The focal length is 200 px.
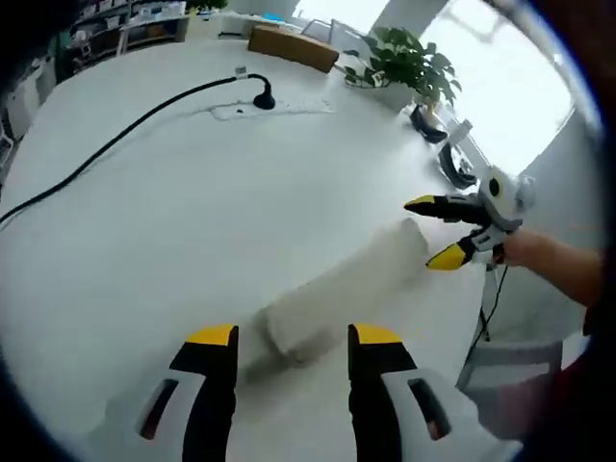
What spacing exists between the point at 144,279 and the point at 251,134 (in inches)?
8.59

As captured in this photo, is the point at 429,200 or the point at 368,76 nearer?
the point at 429,200

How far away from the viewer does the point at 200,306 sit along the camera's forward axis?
0.14m

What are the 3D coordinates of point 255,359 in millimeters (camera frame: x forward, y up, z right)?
(136, -100, -36)

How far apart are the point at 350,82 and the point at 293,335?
723mm

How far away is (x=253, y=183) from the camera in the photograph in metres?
0.21

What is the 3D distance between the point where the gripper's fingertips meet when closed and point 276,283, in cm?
5.2

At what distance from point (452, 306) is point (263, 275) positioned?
321 mm

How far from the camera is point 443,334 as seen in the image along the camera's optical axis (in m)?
0.23

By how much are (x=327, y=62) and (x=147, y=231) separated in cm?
72.2

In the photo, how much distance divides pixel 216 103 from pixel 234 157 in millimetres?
135

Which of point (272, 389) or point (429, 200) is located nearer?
point (272, 389)

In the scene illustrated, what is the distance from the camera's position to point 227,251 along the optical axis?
168mm

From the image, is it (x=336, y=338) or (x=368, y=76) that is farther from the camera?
(x=368, y=76)

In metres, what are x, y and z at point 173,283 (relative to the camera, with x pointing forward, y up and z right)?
(0.137, -0.040, -0.102)

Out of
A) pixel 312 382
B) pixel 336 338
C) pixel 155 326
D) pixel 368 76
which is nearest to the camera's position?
pixel 155 326

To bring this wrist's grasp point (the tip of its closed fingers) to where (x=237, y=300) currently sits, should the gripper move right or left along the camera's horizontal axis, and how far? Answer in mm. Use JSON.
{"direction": "left", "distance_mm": 49}

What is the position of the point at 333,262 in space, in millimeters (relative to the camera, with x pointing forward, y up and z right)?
(206, -30, 33)

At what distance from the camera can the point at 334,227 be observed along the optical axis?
0.23m

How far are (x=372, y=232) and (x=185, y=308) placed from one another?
22.2 cm

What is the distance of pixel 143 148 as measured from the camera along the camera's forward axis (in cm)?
17.4

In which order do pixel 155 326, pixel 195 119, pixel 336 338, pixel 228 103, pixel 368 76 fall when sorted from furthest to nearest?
pixel 368 76 > pixel 228 103 > pixel 195 119 > pixel 336 338 > pixel 155 326

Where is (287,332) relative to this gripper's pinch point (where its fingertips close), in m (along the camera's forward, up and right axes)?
(0.029, -0.031, -0.009)

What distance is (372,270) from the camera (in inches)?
8.63

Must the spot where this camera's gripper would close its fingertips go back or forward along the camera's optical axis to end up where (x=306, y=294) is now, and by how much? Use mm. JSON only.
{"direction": "forward", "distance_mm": 52}

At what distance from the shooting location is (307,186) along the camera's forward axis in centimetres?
24.0

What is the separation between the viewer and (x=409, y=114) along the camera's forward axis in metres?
0.69
